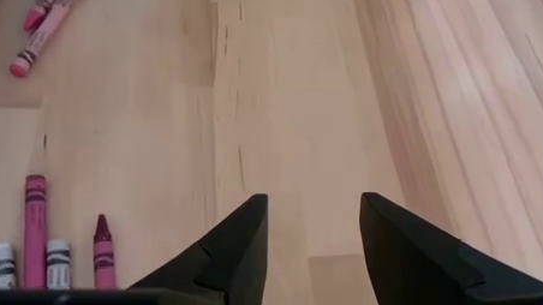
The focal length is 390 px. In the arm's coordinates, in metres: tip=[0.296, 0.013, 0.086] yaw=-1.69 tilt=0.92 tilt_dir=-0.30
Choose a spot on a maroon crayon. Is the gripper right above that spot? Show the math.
Maroon crayon: at (105, 265)
Spot straight below the gripper: (258, 278)
Offset right in the image ~ -0.071 m
Offset up in the image ~ 0.001 m
Image right, in the arm's axes = (cos(yaw), sin(yaw)) = (cos(-1.69), sin(-1.69)) = (-0.119, -0.993)
Image up, in the arm's axes = (-sin(yaw), cos(yaw)) = (0.993, -0.119)
Move = offset right * image right + offset up * image up = -0.071 * (-0.119, -0.993) + 0.001 * (0.993, -0.119) = (0.009, 0.070) m
New position = tip + move = (0.296, 0.013) + (0.009, 0.070) = (0.305, 0.083) m
Distance to move = sqrt(0.009**2 + 0.070**2) = 0.071 m
Lined up (within 0.02 m)? 0.071 >= 0.02, so no
